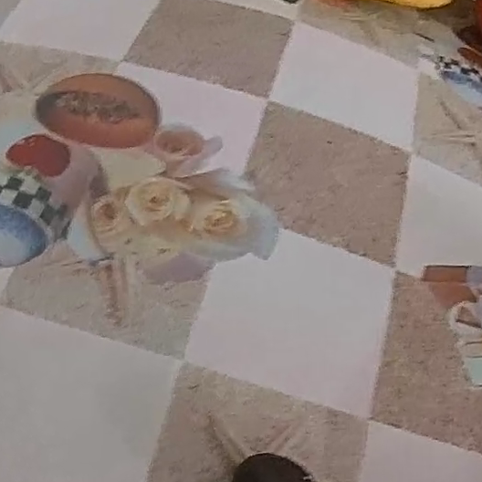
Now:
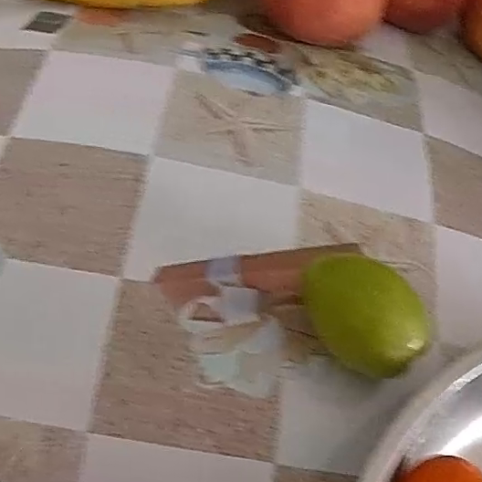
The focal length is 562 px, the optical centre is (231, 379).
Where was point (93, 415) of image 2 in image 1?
[374, 403]
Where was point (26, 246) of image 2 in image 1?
[300, 218]
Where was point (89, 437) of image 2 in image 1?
[369, 424]
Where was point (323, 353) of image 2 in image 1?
out of view
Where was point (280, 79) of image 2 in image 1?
out of view
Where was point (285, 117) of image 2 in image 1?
out of view
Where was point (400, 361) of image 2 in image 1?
out of view
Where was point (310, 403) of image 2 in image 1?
out of view
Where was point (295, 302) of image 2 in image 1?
out of view
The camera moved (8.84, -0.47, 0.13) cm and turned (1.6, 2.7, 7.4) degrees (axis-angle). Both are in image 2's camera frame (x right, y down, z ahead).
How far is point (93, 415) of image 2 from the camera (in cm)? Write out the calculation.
In image 1: (374, 403)
Lens distortion: small
Corrected for the turn = (374, 403) rotated by (-1.6, -2.7, -7.4) degrees = (349, 402)
Shift in x = 349 − 93 = 256 px
Pixels from centre = 349 − 231 = 118 px
Depth = (focal length × move right − pixels from centre × move ahead) / shift = (562 × 8.84 − 118 × 0.13) / 256 = (4968.08 − 15.34) / 256 = 4952.74 / 256 = 19.3 cm
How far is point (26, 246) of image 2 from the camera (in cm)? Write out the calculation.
In image 1: (300, 218)
Lens distortion: too large to triangulate
Depth ≈ 20.5 cm
